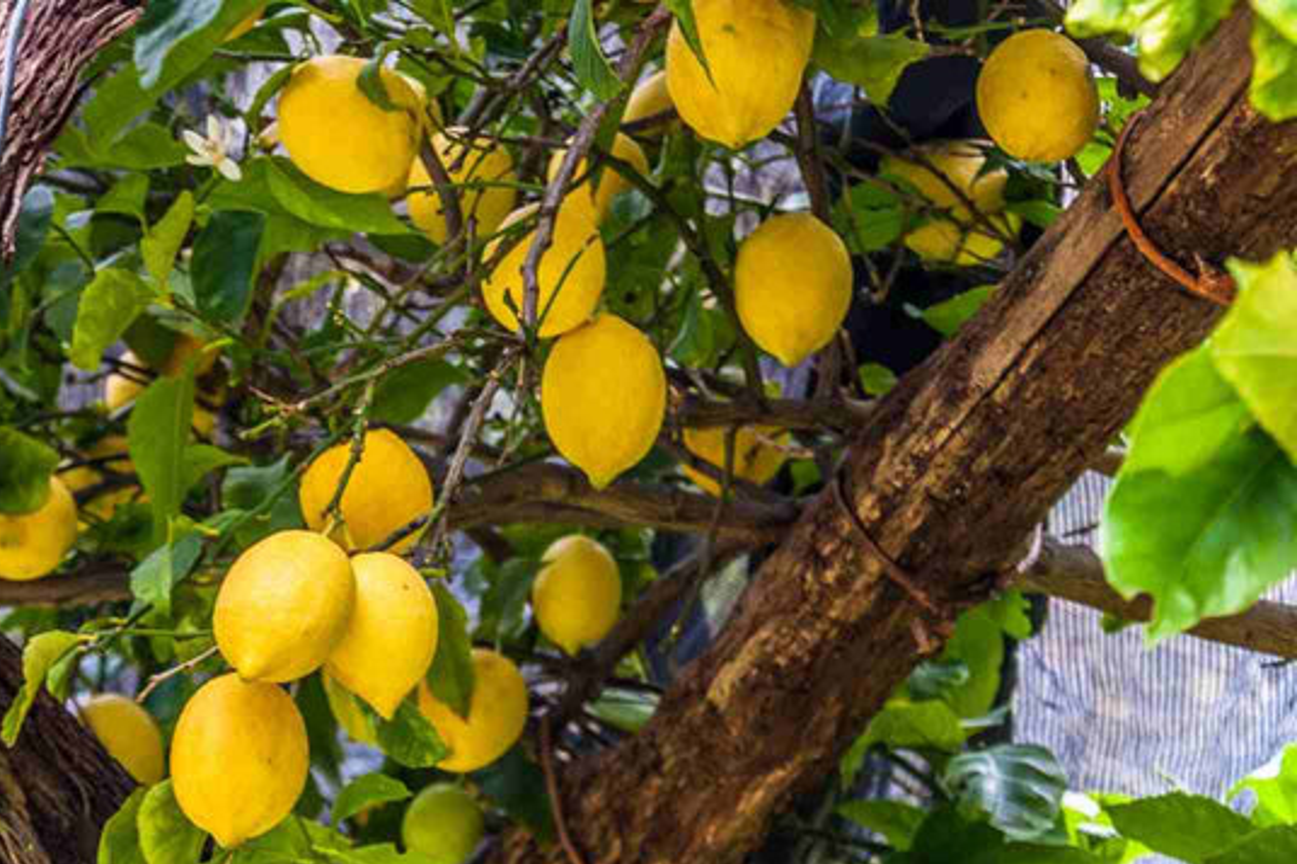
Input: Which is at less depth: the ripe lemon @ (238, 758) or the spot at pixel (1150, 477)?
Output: The spot at pixel (1150, 477)
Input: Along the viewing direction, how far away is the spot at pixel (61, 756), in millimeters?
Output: 1719 millimeters
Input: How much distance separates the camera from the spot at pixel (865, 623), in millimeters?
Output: 1869 millimeters
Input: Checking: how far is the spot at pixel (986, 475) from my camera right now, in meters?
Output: 1.742 meters
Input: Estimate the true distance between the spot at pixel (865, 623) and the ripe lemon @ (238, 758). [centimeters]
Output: 55.8 centimeters
